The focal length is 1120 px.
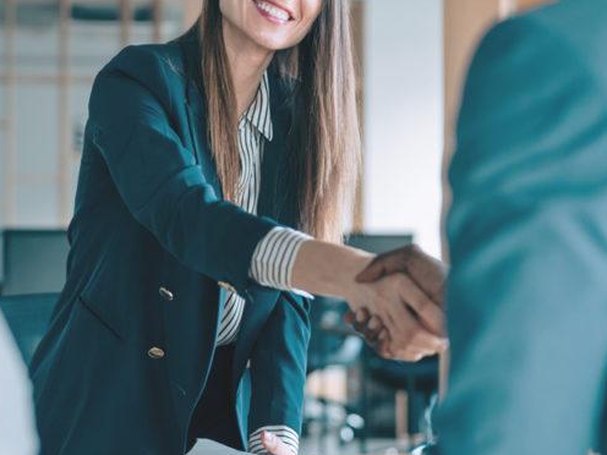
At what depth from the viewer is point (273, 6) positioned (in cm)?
194

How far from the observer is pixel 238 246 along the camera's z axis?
1402mm

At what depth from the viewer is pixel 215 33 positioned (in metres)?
1.95

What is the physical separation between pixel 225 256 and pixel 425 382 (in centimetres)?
441

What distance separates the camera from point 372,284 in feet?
4.68

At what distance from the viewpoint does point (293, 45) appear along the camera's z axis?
81.4 inches

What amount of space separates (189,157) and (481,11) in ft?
6.37

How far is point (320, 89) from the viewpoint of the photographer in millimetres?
2046

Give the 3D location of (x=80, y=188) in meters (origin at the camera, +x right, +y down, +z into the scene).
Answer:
(-0.37, -0.06, 1.84)

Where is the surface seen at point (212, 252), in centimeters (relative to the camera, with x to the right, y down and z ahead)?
(-12, 3, 143)

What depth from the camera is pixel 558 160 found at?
2.34 ft

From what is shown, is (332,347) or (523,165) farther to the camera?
(332,347)

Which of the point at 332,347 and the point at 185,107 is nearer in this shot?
the point at 185,107

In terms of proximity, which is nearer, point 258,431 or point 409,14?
point 258,431

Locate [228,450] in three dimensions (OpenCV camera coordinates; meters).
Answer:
(-0.11, 0.31, 1.59)

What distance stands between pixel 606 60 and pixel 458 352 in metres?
0.22

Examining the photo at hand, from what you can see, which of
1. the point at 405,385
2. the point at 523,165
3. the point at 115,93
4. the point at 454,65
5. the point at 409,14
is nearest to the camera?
the point at 523,165

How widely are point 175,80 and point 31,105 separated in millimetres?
9780

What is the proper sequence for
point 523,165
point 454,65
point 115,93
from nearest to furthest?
point 523,165
point 115,93
point 454,65

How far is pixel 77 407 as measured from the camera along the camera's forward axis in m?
1.79

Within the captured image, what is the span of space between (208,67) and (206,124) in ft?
0.34

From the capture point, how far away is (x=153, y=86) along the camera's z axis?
1744 millimetres

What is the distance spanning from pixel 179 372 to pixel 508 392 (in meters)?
1.11
